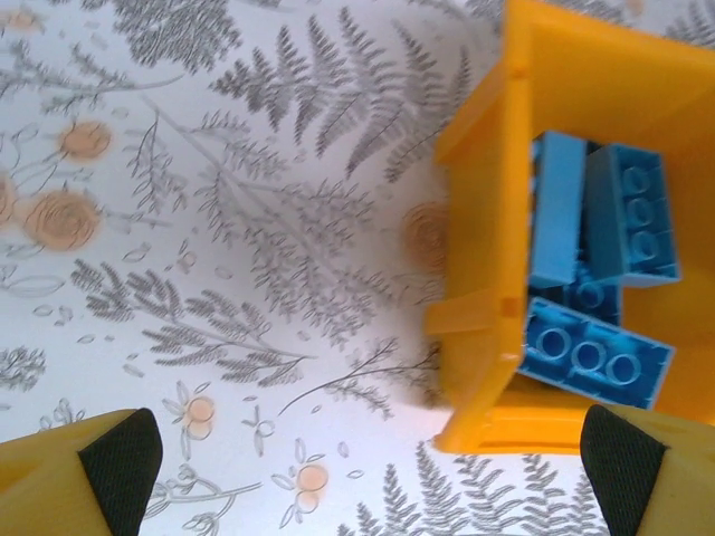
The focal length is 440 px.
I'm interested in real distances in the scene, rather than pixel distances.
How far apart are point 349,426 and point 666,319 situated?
6.39 inches

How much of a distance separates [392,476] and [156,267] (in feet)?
0.474

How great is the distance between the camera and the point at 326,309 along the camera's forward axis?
0.686ft

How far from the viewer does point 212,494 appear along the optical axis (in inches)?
7.24

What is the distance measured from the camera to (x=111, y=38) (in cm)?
21.3

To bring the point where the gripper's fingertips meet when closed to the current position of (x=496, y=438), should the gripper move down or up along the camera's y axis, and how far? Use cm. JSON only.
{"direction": "down", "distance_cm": 3.5}

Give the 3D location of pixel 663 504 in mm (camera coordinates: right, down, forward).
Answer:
(49, 38, 70)

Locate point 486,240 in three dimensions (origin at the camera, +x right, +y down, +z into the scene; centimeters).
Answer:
(5.2, -1.2, 17.9)

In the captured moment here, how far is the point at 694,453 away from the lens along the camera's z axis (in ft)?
0.223

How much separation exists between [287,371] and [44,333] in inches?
4.09

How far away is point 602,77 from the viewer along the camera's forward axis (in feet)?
0.630

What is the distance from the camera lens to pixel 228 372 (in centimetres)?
19.5

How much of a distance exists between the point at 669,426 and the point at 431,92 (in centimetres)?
21.1

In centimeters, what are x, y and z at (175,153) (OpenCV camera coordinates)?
(-8.9, -5.5, 20.8)

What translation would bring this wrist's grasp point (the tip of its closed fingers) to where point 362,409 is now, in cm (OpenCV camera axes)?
(-0.1, 3.1, 11.0)

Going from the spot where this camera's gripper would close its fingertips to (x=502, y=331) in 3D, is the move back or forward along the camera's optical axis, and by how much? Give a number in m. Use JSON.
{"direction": "forward", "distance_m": 0.048}

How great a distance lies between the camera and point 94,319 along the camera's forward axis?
187 millimetres

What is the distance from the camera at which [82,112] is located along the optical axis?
20.3 cm

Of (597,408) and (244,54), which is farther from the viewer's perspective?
(244,54)

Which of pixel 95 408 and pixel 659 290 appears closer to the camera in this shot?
pixel 95 408

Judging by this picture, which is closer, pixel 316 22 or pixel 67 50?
pixel 67 50

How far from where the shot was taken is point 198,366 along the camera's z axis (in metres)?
0.193

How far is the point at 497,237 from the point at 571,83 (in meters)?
0.099

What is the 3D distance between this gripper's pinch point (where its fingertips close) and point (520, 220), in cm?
9.4

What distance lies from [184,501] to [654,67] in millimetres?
271

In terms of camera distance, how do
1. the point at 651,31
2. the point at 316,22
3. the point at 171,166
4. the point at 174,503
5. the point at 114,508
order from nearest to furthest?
the point at 114,508 < the point at 174,503 < the point at 171,166 < the point at 316,22 < the point at 651,31

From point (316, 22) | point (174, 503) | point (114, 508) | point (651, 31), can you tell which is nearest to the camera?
point (114, 508)
